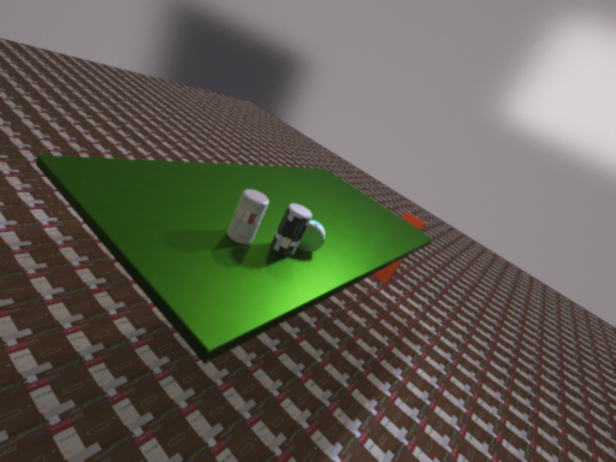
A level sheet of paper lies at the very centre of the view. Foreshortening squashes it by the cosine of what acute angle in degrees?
67
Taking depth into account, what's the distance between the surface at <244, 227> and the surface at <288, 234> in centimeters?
11
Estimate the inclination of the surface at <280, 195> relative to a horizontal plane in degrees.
0
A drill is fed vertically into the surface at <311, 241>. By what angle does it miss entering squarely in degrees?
90
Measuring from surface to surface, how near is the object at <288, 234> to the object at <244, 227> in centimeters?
5
